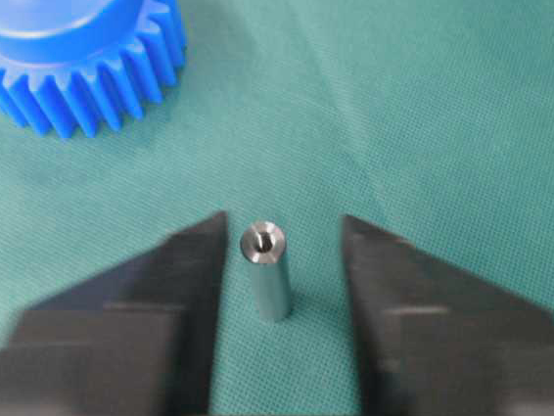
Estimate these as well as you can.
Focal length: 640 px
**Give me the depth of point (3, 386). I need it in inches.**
Somewhere near 3.2 in.

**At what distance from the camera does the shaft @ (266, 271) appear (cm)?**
Its depth is about 16.0 cm.

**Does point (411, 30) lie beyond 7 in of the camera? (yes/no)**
yes

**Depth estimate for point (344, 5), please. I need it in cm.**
The camera is 25.9 cm from point (344, 5).

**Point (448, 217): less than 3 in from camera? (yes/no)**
no

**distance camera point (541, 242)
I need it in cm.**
Around 20.5 cm.

